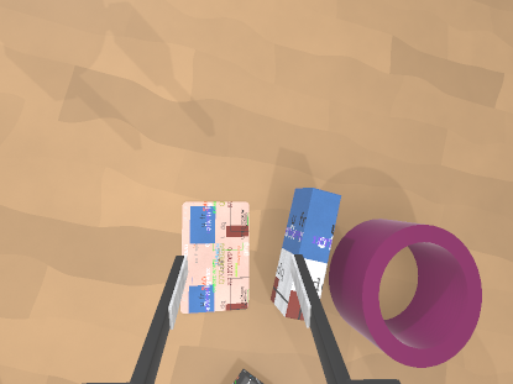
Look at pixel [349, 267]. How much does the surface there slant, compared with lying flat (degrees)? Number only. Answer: 90
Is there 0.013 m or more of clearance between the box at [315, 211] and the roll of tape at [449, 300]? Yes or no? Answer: Yes.
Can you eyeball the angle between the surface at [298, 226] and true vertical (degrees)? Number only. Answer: 1
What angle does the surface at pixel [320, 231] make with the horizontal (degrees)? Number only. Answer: 0
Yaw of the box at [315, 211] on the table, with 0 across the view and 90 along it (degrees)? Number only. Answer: 76
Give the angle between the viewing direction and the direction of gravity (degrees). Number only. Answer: 14
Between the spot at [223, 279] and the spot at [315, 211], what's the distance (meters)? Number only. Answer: 0.091
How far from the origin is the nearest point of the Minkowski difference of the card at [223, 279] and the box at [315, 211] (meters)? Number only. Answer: 0.018
